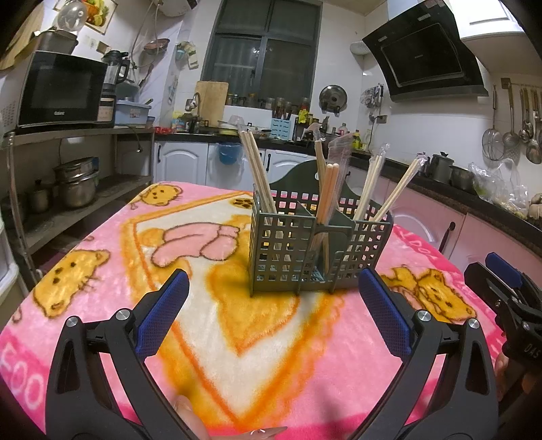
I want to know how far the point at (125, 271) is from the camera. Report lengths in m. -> 0.227 metres
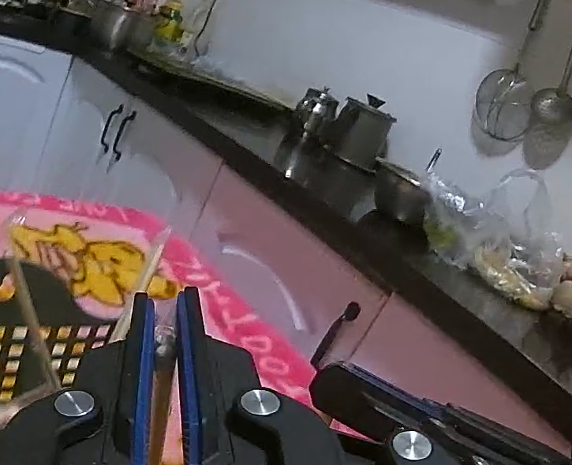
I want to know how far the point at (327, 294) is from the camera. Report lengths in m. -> 0.663 metres
